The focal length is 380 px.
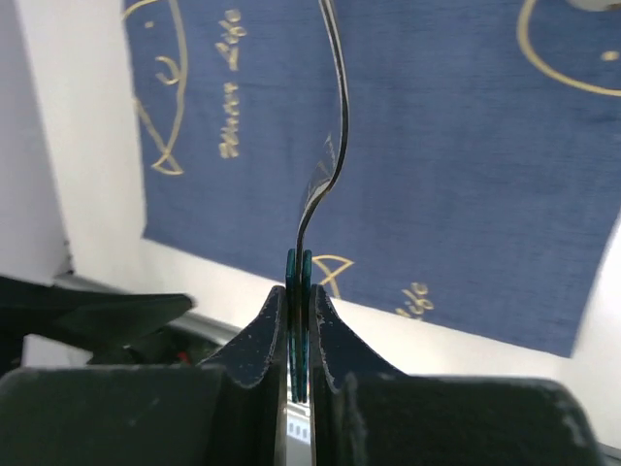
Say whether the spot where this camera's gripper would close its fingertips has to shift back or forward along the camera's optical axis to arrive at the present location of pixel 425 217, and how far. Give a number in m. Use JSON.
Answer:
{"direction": "forward", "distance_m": 0.220}

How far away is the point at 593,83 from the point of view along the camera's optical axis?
28.1 cm

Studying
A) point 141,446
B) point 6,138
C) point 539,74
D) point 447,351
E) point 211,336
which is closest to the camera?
point 141,446

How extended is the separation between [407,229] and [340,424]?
1.171 ft

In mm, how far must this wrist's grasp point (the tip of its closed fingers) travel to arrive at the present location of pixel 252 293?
368

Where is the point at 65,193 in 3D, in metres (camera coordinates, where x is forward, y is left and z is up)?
(0.631, 0.411, 0.071)

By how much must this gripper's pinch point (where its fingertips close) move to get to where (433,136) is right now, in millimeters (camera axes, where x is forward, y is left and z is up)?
(194, -115, 111)

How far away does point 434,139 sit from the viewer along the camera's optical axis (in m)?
0.344

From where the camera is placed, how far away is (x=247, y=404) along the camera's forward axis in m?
0.042

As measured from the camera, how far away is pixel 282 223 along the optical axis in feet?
1.463

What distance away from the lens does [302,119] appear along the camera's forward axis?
39.5cm

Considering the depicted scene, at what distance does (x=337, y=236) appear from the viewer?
0.419 meters

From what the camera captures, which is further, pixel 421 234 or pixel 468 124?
pixel 421 234

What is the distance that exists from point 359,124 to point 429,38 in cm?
9.4

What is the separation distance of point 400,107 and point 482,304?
0.205 m

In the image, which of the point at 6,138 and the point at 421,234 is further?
the point at 6,138

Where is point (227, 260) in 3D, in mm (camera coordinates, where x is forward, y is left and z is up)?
(503, 109, -32)

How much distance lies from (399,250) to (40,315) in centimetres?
30.4

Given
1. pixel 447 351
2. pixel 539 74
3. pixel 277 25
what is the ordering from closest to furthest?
pixel 539 74 < pixel 277 25 < pixel 447 351

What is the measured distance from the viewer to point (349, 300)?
0.434m

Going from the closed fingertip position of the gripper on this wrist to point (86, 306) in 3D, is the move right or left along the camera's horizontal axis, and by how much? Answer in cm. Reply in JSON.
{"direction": "left", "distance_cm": 12.5}

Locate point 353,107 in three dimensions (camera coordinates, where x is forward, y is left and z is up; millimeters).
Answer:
(367, -42, 125)

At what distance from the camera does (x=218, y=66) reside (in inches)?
16.59

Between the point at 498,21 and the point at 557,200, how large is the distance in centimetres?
15.2

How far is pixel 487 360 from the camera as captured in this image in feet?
1.269

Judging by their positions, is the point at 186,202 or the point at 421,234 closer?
the point at 421,234

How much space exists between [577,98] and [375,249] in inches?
8.46
